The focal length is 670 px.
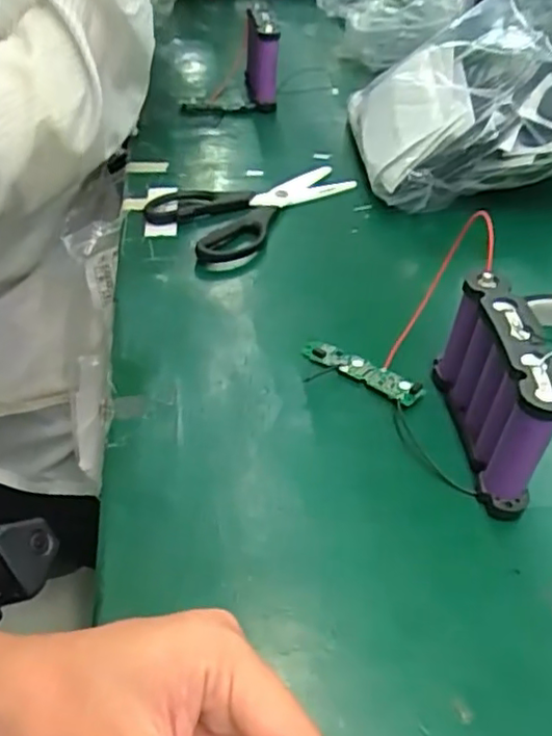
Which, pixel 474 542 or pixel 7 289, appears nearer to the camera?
pixel 474 542

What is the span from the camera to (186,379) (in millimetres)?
420

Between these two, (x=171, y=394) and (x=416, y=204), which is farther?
(x=416, y=204)

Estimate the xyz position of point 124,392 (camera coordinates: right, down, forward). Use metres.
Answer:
(-0.094, 0.015, 0.410)

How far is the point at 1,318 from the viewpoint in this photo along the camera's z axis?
70.8 centimetres

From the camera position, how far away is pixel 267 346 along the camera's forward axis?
45.4 cm

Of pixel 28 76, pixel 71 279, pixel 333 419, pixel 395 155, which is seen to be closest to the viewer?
pixel 333 419

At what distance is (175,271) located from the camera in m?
0.526

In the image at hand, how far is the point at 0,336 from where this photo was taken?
71.1cm

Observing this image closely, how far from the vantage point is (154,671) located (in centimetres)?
20.4

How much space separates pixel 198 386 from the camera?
16.40 inches

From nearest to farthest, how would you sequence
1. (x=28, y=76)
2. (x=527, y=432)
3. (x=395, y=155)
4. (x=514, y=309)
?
(x=527, y=432) < (x=514, y=309) < (x=28, y=76) < (x=395, y=155)

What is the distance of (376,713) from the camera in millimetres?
279

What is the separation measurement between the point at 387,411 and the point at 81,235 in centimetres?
29.8

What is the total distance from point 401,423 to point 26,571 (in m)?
0.229

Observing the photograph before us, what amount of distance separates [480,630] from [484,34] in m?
0.501

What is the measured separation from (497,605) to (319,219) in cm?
36.9

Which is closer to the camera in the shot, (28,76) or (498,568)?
(498,568)

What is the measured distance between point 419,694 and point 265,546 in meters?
0.098

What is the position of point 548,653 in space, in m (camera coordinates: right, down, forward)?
(0.122, 0.128, 0.301)

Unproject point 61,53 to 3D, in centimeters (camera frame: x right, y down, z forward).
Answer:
(-17.2, -25.1, 54.2)

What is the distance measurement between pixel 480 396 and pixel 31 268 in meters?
0.518

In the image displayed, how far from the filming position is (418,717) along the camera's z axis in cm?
27.7
